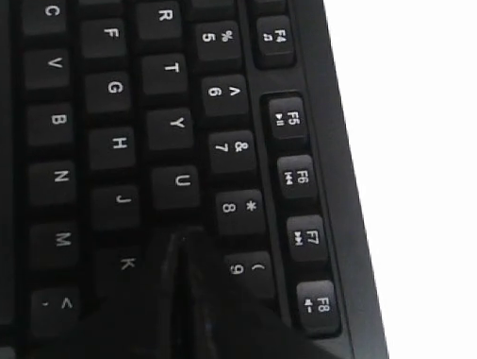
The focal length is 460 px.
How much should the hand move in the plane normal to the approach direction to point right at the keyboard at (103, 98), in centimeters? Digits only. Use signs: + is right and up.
(-2.4, 3.9)

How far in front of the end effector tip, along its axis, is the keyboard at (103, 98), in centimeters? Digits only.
4.8

